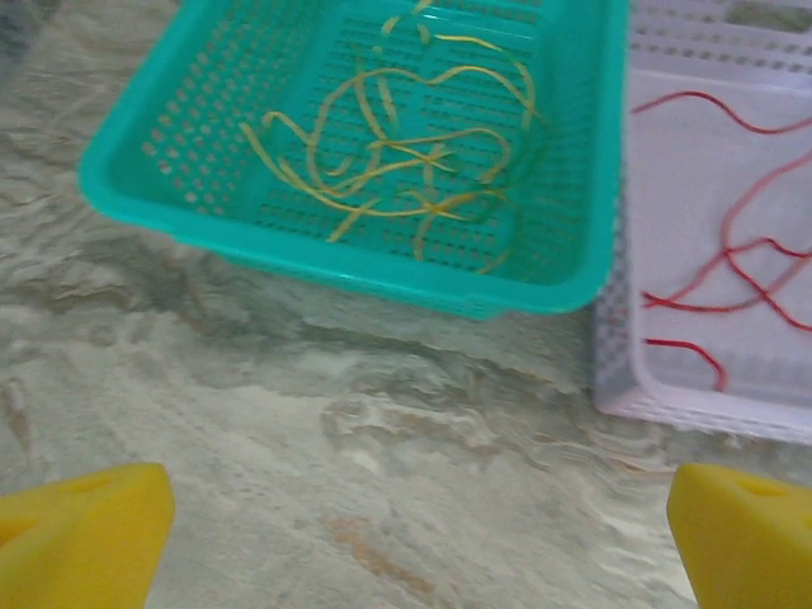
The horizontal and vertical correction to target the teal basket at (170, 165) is fourteen centimetres left and two centimetres up.
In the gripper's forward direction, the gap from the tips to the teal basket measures twenty-two centimetres.
